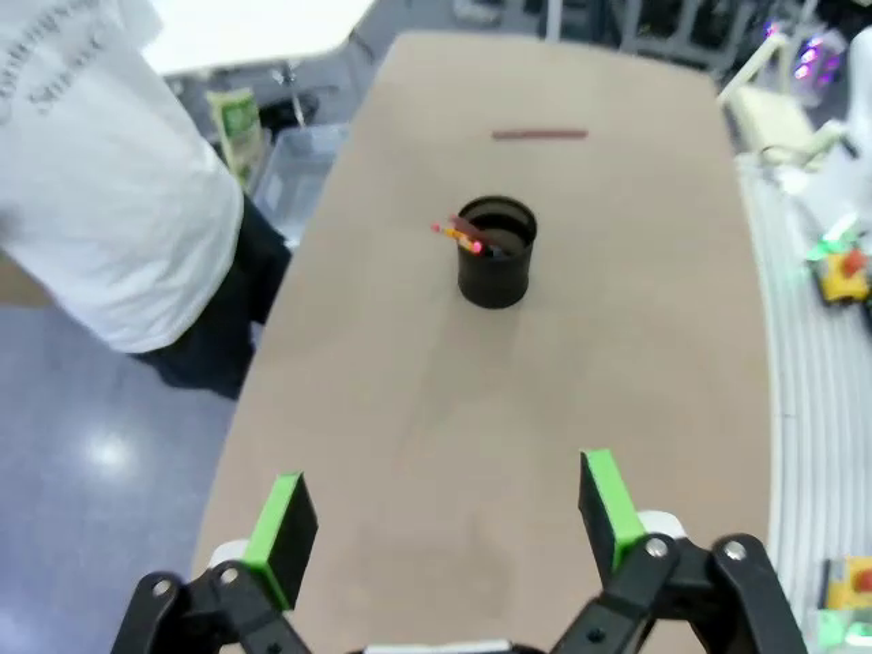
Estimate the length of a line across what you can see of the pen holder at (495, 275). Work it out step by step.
True span ≈ 12.2 cm
Edge pixels: (494, 308), (498, 197)
Span in the image = √((498 - 494)² + (308 - 197)²) = 111 px
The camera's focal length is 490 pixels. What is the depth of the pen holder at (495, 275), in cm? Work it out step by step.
Depth = focal length · true span / span in the image = 490 · 12.2 / 111 = 53.9 cm
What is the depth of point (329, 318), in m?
0.563
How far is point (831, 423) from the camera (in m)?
0.581
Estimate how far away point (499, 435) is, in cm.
49.1
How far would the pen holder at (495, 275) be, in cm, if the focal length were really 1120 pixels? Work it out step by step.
Depth = focal length · true span / span in the image = 1120 · 12.2 / 111 = 123.1 cm
